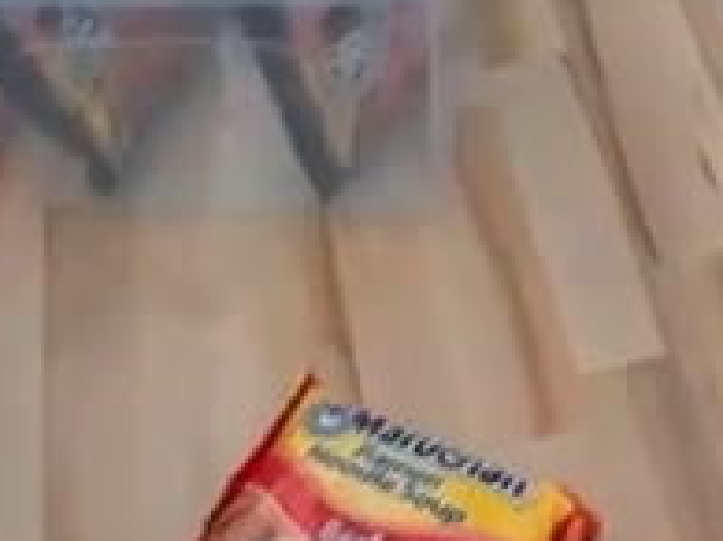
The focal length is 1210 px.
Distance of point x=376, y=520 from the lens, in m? about 0.44 m
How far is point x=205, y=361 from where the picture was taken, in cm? about 56 cm
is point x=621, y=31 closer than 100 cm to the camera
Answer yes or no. yes
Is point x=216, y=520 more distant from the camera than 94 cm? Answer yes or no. no
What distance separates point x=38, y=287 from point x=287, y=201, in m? about 0.13 m
